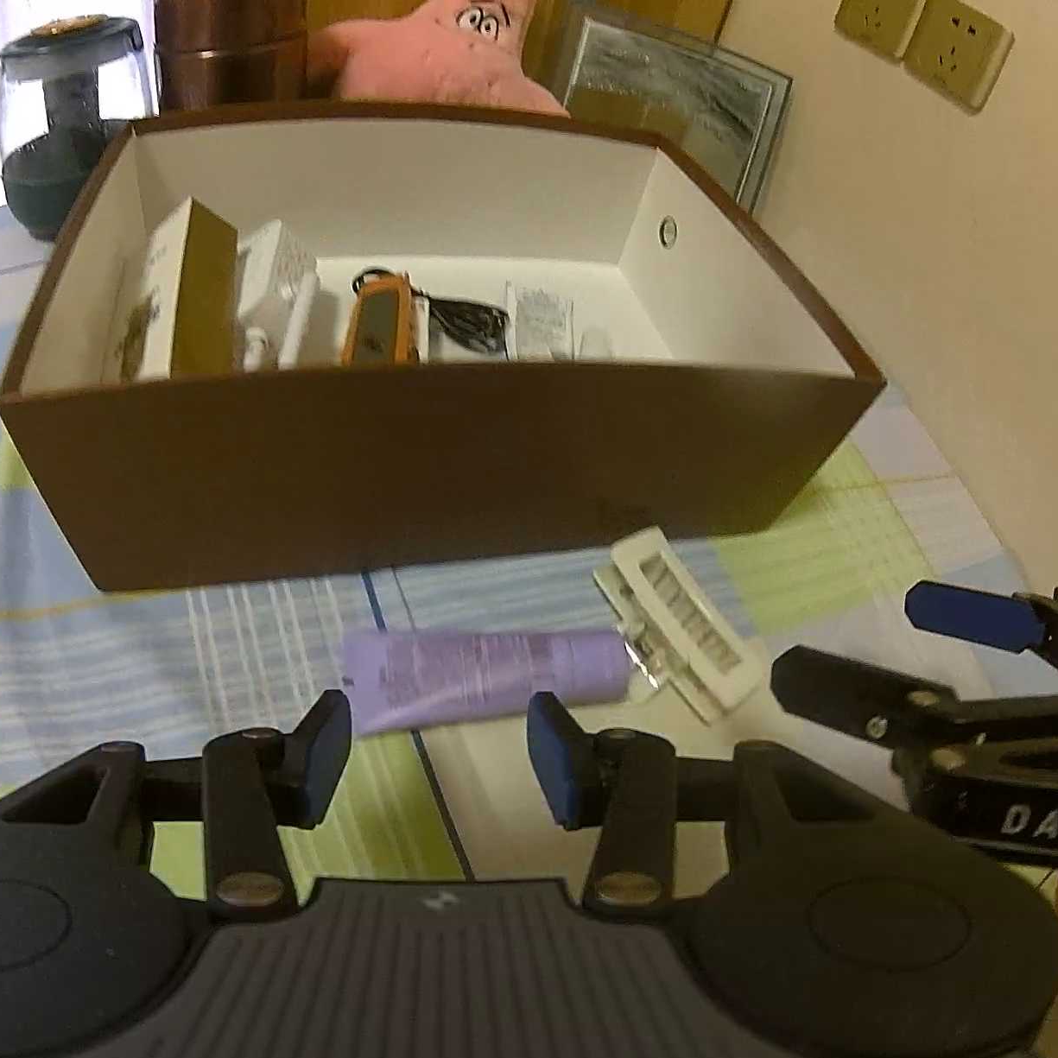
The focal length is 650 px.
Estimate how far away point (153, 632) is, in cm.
24.8
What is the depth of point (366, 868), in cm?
21.3
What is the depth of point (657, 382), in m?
0.204
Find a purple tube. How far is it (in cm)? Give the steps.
Pixel: (407, 680)
Endpoints: (344, 682), (628, 679)
Size in the image = sqrt((628 - 344)^2 + (682 - 679)^2) = 284 px
Actual size ≈ 11.1 cm
Depth = focal length * actual size / size in the image = 650 * 11.1 / 284 = 25.4 cm
